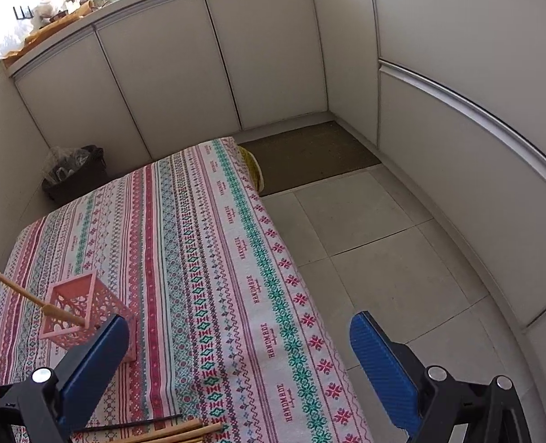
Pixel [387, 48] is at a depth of 61.5 centimetres.
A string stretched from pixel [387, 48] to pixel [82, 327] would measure 88.1 centimetres.
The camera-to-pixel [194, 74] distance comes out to 90.6 centimetres.
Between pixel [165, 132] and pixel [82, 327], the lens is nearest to pixel [82, 327].
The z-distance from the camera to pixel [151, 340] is 29.5 centimetres.
